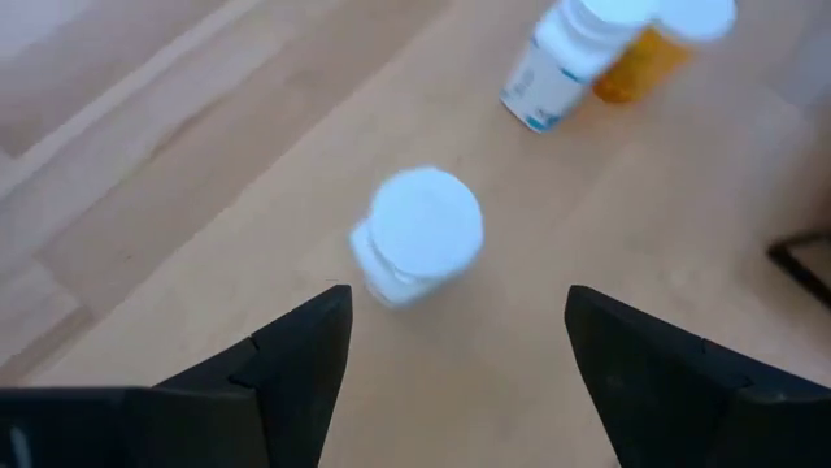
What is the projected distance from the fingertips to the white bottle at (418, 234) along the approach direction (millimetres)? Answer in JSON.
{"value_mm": 38}

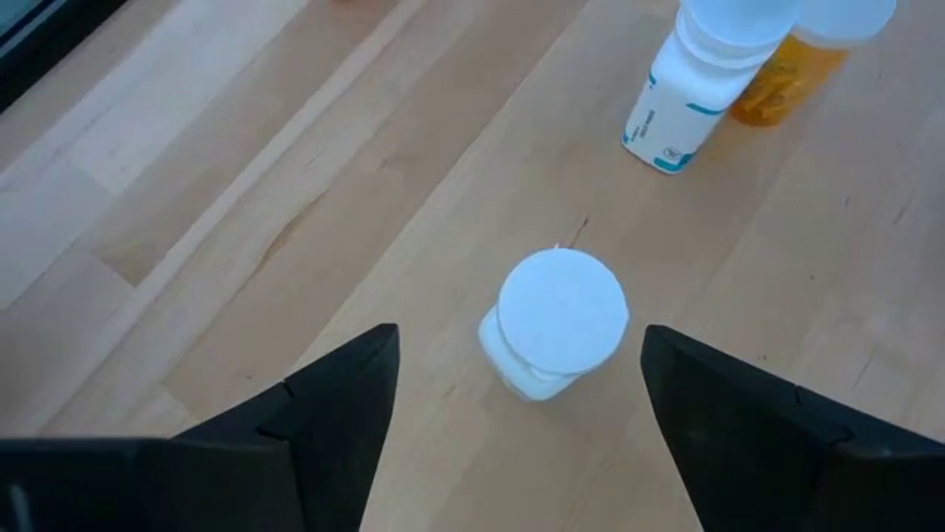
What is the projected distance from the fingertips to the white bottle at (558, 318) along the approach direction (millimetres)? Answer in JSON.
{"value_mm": 35}

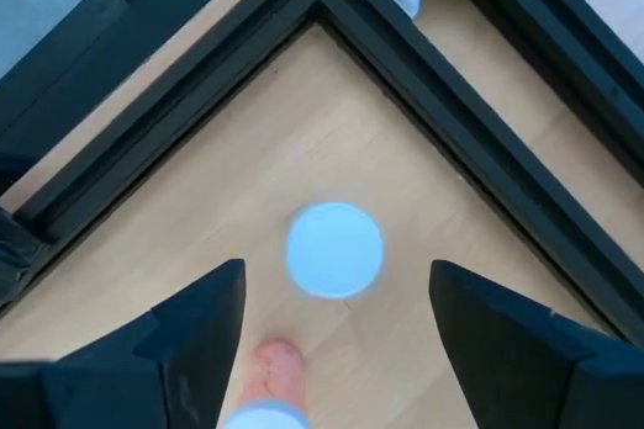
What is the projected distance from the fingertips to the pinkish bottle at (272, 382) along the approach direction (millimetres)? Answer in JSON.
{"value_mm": 22}

